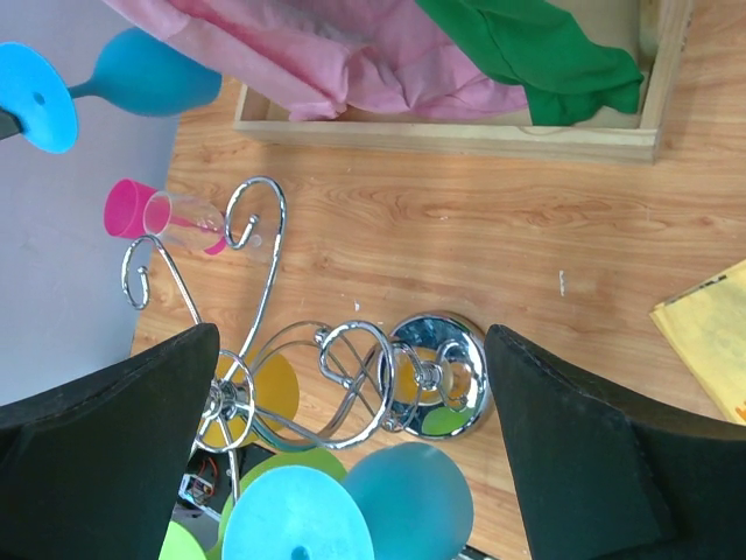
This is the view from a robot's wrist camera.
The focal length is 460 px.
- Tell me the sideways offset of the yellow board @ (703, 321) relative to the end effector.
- Around 29.9 centimetres right.
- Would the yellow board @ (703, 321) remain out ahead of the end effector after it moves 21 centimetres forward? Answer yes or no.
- No
